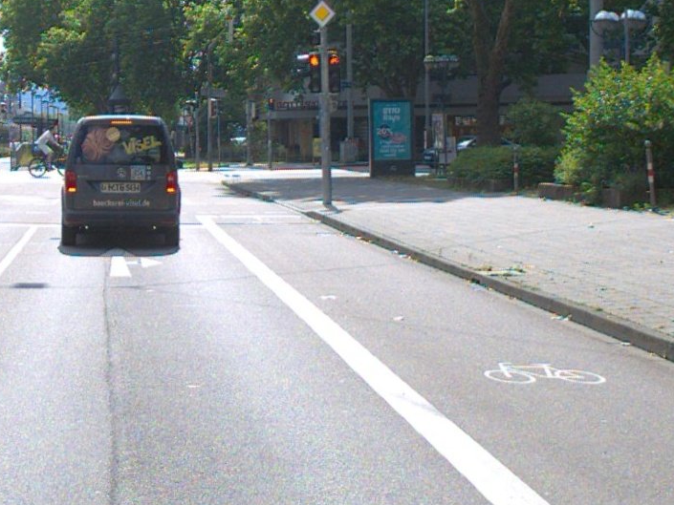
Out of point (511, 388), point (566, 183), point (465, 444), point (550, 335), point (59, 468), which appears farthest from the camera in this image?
point (566, 183)

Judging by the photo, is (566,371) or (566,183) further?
(566,183)

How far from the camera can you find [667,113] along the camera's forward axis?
92.3 ft

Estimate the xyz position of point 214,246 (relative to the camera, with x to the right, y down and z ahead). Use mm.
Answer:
(-1790, -82, 22653)

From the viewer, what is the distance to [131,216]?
71.4 feet

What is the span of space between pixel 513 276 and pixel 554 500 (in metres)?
9.71

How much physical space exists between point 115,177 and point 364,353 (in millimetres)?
10991

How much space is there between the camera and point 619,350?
11.9 meters

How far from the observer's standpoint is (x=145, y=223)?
71.4ft

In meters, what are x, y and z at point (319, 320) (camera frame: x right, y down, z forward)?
(-0.15, 0.55, 13.35)

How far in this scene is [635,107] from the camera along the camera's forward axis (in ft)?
93.0

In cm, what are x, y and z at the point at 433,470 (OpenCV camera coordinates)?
(46, 100, 766)

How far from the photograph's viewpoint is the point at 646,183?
27714 mm

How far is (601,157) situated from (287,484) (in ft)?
73.9

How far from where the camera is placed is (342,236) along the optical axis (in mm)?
25199

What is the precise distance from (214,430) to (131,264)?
10865 millimetres

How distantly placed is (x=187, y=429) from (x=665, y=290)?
294 inches

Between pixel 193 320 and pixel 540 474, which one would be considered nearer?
pixel 540 474

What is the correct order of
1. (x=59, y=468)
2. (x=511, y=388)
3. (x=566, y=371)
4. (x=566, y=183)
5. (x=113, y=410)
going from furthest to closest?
(x=566, y=183)
(x=566, y=371)
(x=511, y=388)
(x=113, y=410)
(x=59, y=468)

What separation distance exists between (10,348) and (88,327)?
1.36 meters

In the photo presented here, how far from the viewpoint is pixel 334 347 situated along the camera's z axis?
1166 cm

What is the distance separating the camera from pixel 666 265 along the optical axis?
16972mm

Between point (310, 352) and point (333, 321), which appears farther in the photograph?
point (333, 321)
